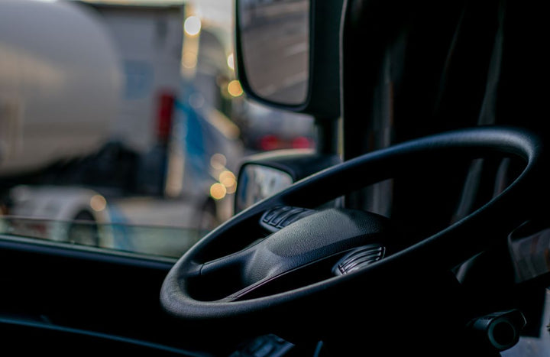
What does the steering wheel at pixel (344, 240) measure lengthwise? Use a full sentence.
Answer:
The actual length of the steering wheel at pixel (344, 240) is close to 1.6 ft.
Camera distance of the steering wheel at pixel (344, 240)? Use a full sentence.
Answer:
The camera is separated from the steering wheel at pixel (344, 240) by 4.1 ft.
